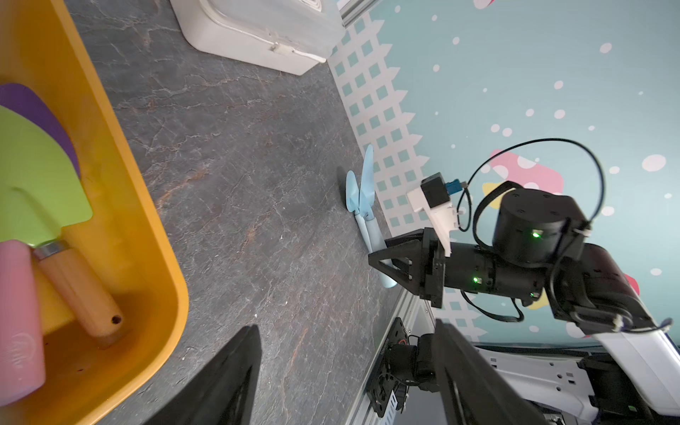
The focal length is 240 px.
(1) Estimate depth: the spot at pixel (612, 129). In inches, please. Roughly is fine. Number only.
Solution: 19
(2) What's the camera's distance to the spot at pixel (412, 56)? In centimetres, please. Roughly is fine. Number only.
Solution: 63
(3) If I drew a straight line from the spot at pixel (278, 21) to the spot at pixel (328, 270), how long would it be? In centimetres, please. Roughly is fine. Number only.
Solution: 40
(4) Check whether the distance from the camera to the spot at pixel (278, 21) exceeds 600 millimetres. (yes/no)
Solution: no
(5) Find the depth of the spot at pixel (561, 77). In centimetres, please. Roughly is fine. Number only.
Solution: 50
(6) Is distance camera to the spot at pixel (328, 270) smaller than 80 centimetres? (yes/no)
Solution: yes
